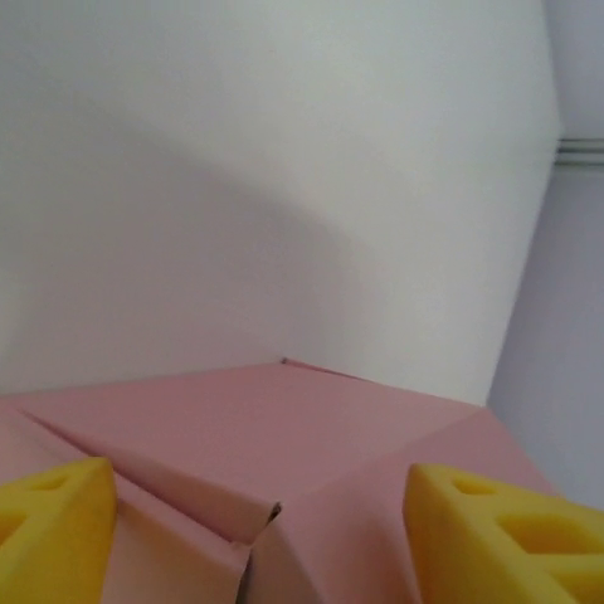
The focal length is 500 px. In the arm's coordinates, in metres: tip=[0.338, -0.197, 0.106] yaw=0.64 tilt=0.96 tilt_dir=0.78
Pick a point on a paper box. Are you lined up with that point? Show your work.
Paper box: at (240, 441)
Spot straight below the gripper: (270, 485)
Error right in the picture ≈ 0.013 m (as if seen from straight overhead; perspective puts the point's pixel left of the landing spot)
Error up in the picture ≈ -0.005 m (as if seen from straight overhead; perspective puts the point's pixel above the landing spot)
Picture right, in the arm's axes = (cos(yaw), sin(yaw)) = (cos(0.64), sin(0.64)) = (0.802, 0.597)
Picture up, in the arm's axes = (-sin(yaw), cos(yaw)) = (-0.597, 0.802)
Move = error right * picture right + error up * picture up = 0.013 * (0.802, 0.597) + (-0.005) * (-0.597, 0.802) = (0.013, 0.004) m
New position = tip + move = (0.338, -0.197) + (0.013, 0.004) = (0.351, -0.193) m
Distance to move = sqrt(0.013^2 + 0.004^2) = 0.014 m
Lined up (within 0.02 m)? 0.014 < 0.02, so yes
